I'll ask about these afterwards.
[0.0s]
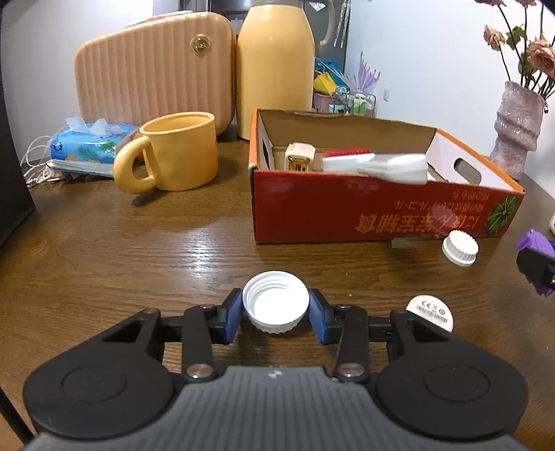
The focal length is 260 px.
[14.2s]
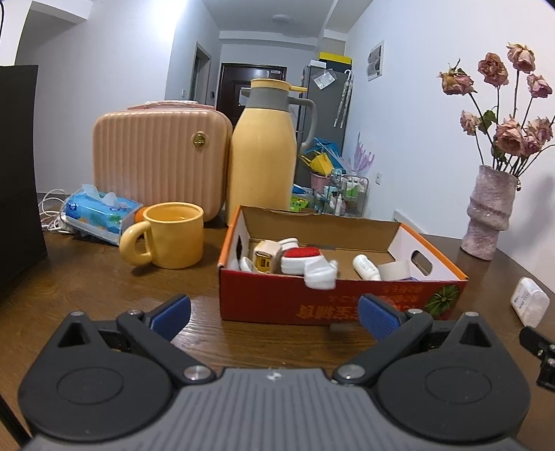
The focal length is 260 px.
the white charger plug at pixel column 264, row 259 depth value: 0.375 m
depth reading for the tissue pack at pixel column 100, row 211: 0.384 m
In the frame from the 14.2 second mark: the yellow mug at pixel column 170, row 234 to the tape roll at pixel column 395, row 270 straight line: 0.313 m
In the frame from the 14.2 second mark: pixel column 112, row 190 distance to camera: 0.486 m
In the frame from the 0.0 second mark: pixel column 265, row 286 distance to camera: 0.160 m
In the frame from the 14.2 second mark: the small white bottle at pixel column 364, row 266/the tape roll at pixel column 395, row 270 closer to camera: The tape roll
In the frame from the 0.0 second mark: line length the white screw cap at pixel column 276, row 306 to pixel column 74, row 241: 0.232 m
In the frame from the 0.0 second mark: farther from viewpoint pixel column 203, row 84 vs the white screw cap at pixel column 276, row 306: Pixel column 203, row 84
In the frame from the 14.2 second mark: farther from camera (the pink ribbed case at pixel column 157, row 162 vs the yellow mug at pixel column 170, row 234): The pink ribbed case
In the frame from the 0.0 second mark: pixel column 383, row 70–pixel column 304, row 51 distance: 1.676 m
